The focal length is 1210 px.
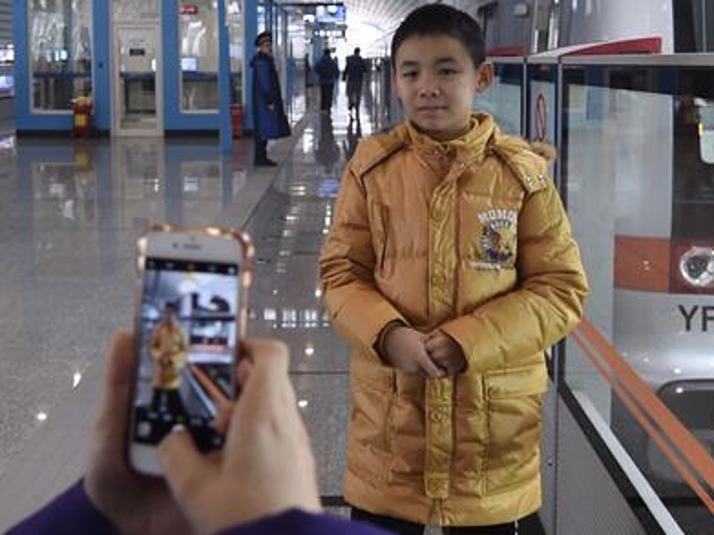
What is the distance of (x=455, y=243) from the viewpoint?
2.39 metres

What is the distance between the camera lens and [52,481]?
4.14m

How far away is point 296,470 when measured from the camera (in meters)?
0.71

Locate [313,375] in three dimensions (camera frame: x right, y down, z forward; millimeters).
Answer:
(-206, 509, 5753)

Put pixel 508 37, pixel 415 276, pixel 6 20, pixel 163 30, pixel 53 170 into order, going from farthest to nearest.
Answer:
pixel 6 20 > pixel 163 30 > pixel 53 170 > pixel 508 37 > pixel 415 276

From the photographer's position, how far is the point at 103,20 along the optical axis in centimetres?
2113

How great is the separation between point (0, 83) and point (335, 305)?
93.4ft

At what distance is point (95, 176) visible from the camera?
47.1 ft

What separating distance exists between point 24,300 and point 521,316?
5.32 meters

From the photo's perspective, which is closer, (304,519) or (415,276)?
(304,519)

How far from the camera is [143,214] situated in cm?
1081

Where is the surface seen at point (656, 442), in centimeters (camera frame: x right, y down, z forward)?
(71, 41, 285)

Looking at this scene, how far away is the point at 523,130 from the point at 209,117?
17253mm

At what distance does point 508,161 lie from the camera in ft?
7.92

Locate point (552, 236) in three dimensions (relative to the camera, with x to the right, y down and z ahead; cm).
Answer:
(39, -6, 244)

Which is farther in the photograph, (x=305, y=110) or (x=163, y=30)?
(x=305, y=110)

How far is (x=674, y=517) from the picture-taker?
2533mm

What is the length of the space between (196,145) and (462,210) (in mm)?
17751

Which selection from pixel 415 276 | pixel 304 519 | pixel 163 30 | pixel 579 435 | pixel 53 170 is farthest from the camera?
pixel 163 30

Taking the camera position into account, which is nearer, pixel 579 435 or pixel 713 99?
pixel 713 99

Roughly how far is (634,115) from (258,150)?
13.6 metres

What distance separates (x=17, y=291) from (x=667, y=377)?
518cm

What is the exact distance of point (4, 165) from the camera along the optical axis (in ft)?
54.7
